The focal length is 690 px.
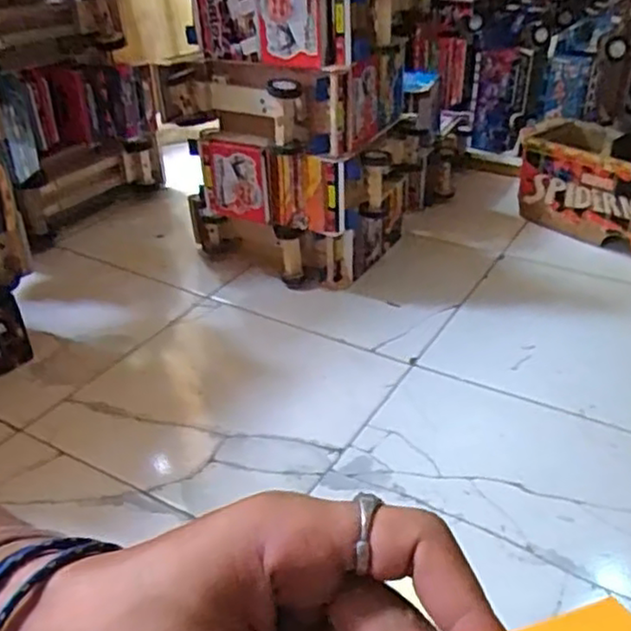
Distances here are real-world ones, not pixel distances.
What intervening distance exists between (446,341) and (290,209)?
328mm

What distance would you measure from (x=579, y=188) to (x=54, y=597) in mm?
1250

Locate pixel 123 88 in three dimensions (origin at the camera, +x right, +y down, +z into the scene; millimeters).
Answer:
(-371, -439, 1356)

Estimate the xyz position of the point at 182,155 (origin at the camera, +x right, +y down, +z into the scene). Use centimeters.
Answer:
(-36.2, -43.6, 190.0)

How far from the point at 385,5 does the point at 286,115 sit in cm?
20.0

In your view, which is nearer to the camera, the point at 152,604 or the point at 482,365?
the point at 152,604

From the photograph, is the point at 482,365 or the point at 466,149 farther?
the point at 466,149

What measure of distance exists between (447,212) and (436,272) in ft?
0.864

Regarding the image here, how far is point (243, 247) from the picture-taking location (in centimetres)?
126.6

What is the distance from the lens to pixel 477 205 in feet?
4.767

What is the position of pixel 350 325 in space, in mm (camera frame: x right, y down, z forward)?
(57, 15, 1121)

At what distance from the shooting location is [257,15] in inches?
37.87

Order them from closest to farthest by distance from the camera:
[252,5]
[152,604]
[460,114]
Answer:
[152,604]
[252,5]
[460,114]

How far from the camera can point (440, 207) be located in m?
1.474

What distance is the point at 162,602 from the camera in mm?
188

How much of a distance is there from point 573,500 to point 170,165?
1494 mm

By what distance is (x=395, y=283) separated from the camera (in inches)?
47.53

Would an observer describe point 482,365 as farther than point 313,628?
Yes

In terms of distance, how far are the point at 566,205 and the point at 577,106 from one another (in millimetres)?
295

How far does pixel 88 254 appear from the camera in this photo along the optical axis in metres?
1.334

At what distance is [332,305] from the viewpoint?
1164mm

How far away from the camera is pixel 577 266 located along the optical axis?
4.030 feet

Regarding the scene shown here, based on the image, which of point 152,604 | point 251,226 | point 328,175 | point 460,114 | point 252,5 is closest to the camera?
point 152,604
